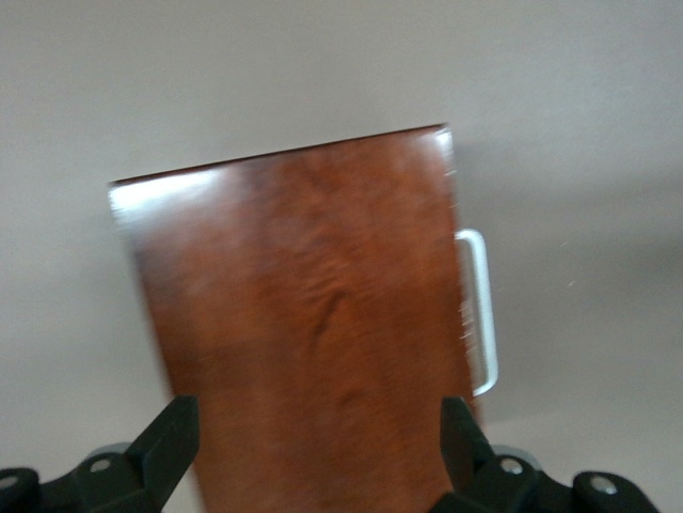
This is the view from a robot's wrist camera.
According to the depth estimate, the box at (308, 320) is 33 cm from the camera.
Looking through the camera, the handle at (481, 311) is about 56 cm away.
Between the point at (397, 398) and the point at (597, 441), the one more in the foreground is the point at (397, 398).
